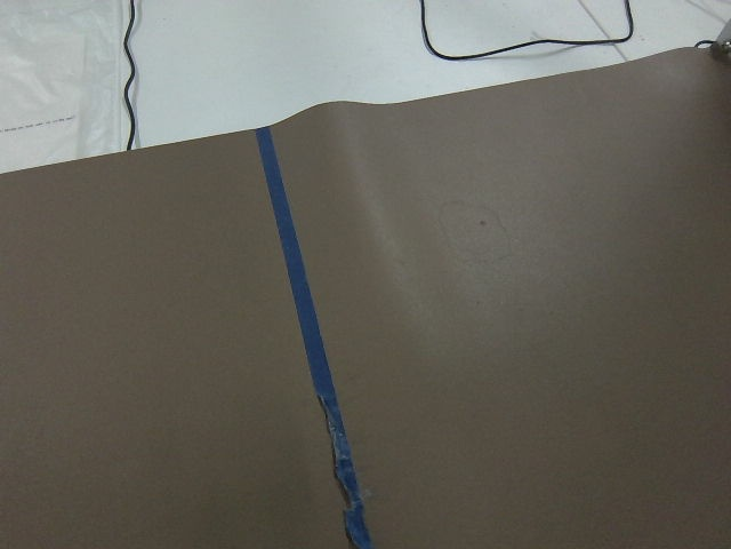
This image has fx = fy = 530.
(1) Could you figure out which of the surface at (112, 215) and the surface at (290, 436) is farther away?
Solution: the surface at (112, 215)
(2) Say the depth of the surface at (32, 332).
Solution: 29.3 centimetres
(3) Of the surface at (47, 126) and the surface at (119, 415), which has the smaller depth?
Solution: the surface at (119, 415)
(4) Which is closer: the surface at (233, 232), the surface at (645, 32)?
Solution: the surface at (233, 232)
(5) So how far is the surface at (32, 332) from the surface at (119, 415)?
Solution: 7.5 centimetres
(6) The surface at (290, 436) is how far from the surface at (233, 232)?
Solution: 13.2 centimetres
